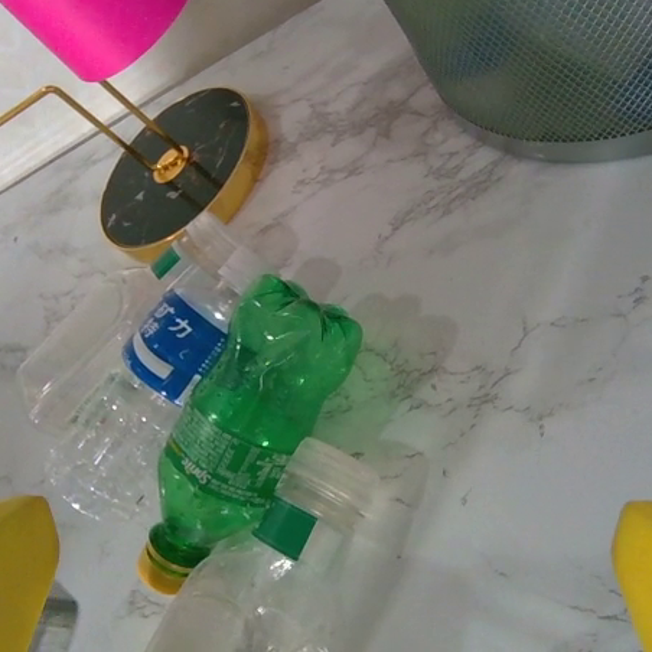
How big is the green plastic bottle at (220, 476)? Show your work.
True span ≈ 15.9 cm
Opposite edges: (160, 591), (313, 301)
Apparent span = √((313 − 160)² + (591 − 301)²) = 328 px
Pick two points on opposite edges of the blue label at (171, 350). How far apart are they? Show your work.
True span ≈ 4.4 cm
Opposite edges: (145, 383), (200, 316)
Apparent span = √((200 − 145)² + (383 − 316)²) = 87 px
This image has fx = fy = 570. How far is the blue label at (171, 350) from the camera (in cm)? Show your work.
Distance from the camera = focal length × true span ÷ apparent span = 570 × 4.4 ÷ 87 = 28.8 cm
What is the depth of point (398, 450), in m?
0.267
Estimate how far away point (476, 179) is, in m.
0.313
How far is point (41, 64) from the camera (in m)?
0.518
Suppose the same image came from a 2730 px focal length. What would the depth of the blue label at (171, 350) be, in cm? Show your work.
Distance from the camera = focal length × true span ÷ apparent span = 2730 × 4.4 ÷ 87 = 138.1 cm
